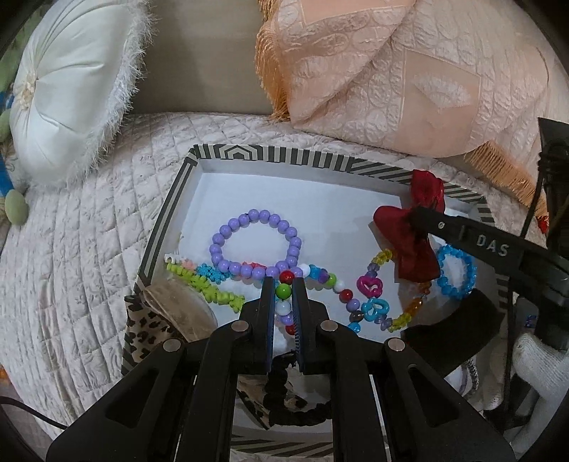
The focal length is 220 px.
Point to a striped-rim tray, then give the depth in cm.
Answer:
(228, 154), 19.0 cm

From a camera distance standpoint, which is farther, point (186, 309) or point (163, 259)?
point (163, 259)

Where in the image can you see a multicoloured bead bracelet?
[283, 291]

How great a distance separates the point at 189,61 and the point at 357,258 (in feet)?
1.134

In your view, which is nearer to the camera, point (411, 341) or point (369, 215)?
point (411, 341)

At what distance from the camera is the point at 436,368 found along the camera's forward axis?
10.6cm

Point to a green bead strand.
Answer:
[205, 283]

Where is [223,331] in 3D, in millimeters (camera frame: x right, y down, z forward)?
(-22, 37, 76)

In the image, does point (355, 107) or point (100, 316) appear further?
point (355, 107)

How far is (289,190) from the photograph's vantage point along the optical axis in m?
0.201

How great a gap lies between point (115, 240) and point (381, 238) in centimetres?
25.9

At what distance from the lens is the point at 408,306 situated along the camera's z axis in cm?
15.3

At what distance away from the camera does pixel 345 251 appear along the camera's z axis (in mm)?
176

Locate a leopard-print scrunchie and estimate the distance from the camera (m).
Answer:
(149, 320), 0.119 m

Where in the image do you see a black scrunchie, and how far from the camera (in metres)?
(285, 402), 0.099 metres

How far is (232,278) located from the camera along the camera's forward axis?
0.532ft

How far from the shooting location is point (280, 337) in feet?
0.473

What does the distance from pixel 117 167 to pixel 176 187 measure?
0.493 feet

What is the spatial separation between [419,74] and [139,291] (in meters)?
0.337

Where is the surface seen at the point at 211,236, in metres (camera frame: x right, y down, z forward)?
(-0.058, 0.003, 0.178)

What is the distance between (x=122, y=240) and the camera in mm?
179

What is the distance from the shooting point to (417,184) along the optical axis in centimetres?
17.3

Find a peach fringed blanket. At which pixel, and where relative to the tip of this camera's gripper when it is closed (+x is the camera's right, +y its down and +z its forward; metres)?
(373, 71), offset (0.107, -0.222, 0.056)
